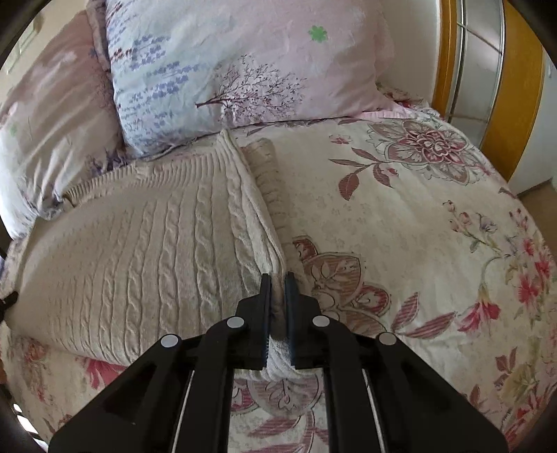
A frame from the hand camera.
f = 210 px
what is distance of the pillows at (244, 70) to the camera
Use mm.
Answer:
205
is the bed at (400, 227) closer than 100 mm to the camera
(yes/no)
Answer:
no
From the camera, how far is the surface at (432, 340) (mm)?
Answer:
99
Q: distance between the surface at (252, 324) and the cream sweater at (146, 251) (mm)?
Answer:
132
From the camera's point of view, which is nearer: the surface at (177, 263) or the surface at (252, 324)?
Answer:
surface at (252, 324)
